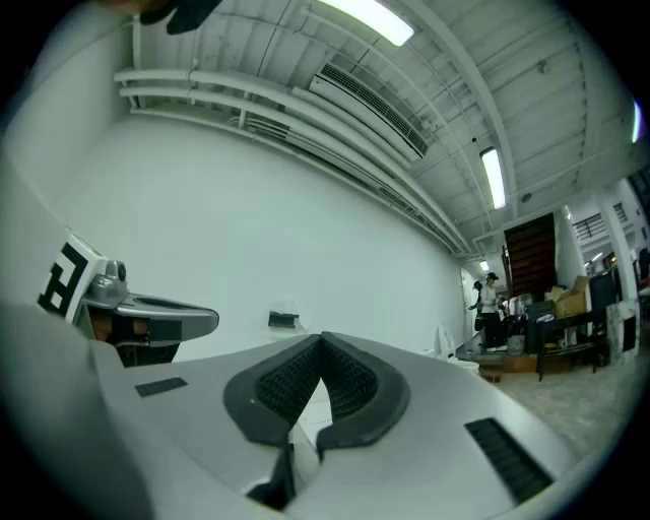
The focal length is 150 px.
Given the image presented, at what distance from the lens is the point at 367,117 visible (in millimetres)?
1029

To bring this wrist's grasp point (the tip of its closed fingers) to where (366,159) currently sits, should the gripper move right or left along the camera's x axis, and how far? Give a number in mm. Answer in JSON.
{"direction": "right", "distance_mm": 423}

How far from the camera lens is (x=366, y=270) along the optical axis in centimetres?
144.5

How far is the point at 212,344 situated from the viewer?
70.3 centimetres

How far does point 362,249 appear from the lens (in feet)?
4.870

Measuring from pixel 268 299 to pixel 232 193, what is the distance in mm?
787

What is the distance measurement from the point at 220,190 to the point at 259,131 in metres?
0.755

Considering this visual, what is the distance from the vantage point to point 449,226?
7.066 feet

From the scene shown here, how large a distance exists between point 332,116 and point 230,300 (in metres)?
1.582

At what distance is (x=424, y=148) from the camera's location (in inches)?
47.90

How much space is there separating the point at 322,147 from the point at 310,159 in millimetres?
174

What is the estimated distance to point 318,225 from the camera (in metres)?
1.285

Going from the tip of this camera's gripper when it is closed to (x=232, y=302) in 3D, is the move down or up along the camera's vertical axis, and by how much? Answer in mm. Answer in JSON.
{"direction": "down", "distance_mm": 213}

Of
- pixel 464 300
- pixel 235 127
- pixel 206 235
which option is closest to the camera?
pixel 206 235

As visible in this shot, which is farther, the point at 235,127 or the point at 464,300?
the point at 464,300

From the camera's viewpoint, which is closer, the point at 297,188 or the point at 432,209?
the point at 297,188

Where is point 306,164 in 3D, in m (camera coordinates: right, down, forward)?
(-0.172, -0.938, 1.402)

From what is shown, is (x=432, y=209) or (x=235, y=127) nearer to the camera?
(x=235, y=127)

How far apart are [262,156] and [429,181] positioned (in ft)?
7.028

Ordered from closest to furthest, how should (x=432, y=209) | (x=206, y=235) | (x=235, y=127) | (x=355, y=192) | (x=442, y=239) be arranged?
1. (x=206, y=235)
2. (x=235, y=127)
3. (x=355, y=192)
4. (x=432, y=209)
5. (x=442, y=239)

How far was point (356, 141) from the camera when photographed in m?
1.153

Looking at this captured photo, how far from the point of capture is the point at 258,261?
3.169 feet

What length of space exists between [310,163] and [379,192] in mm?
956

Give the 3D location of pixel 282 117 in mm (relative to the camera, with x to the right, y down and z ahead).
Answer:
(-323, -1122, 958)

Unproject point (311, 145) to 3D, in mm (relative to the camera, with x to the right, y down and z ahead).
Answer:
(-115, -1067, 1281)

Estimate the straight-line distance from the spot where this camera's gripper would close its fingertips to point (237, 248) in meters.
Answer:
0.981

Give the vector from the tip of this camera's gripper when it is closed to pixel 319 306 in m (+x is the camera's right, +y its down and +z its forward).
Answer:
(-0.023, 0.307, 1.006)
